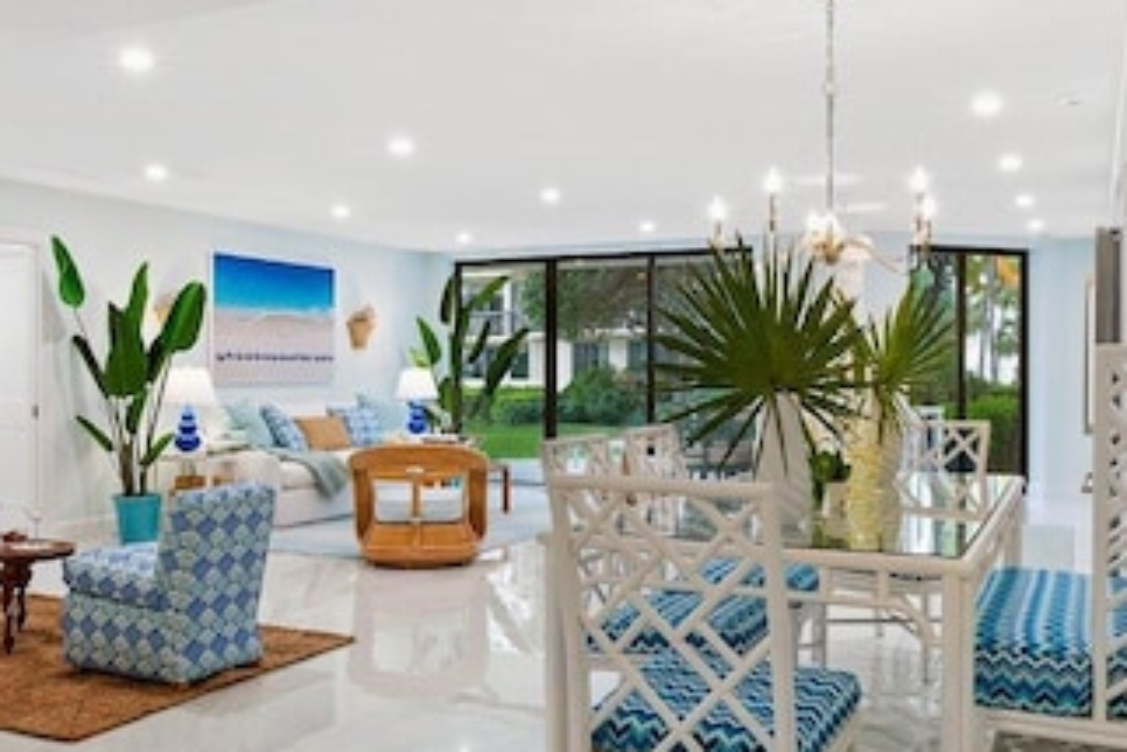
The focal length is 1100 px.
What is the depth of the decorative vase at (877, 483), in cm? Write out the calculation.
Endpoints: (876, 414), (869, 550)
Real span ≈ 39.0 cm
Span in the image = √((876 − 869)² + (550 − 414)²) = 136 px
Depth = focal length × real span ÷ span in the image = 1100 × 39.0 ÷ 136 = 315.4 cm
